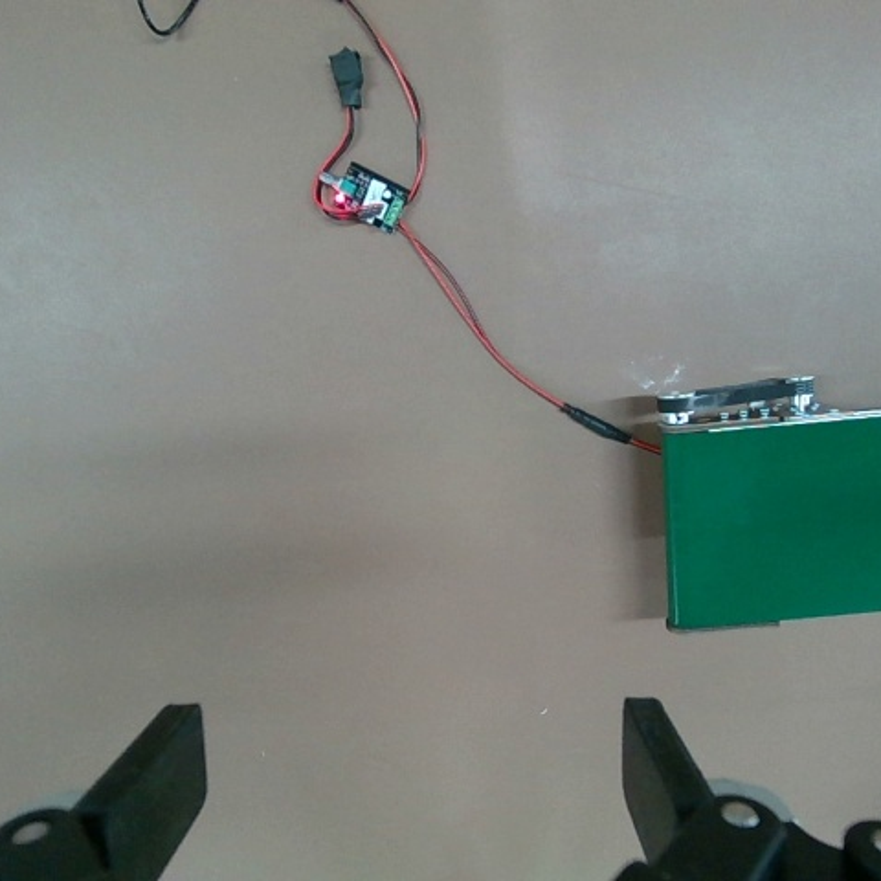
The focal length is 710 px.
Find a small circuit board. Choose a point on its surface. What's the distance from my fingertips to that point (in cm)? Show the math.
Where the fingertips would meet: pixel (418, 717), depth: about 16.4 cm
Small circuit board: pixel (380, 200), depth: about 52.7 cm
Forward = object depth - fingertip depth = 52.7 - 16.4 = 36.3 cm
Right of the fingertips: about -5.1 cm
Down from the fingertips: about -24.6 cm
Total distance = sqrt(forward^2 + right^2 + down^2) = sqrt(36.3^2 + (-5.1)^2 + (-24.6)^2) = 44.1 cm
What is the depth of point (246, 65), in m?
0.518
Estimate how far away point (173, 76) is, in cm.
51.9
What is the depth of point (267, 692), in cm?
61.7
